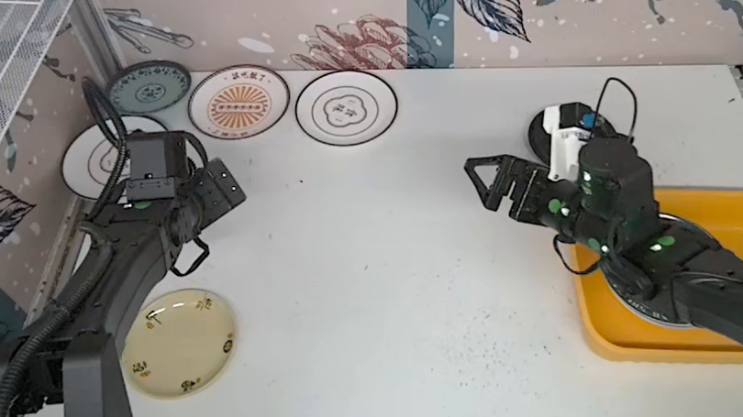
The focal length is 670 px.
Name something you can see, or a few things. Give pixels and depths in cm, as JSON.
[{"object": "white plate brown cloud", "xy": [336, 109], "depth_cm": 116.5}, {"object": "orange sunburst plate", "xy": [232, 102], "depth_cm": 118.5}, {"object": "small teal plate", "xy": [146, 86], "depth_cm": 120.8}]
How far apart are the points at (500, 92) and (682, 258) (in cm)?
63.5
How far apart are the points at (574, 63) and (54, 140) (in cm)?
92.2
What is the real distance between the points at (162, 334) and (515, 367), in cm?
48.1
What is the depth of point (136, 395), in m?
0.857
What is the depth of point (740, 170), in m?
1.096
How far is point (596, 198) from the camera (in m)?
0.653
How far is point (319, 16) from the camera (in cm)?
117.6
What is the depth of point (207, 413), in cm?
85.9
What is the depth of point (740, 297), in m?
0.552
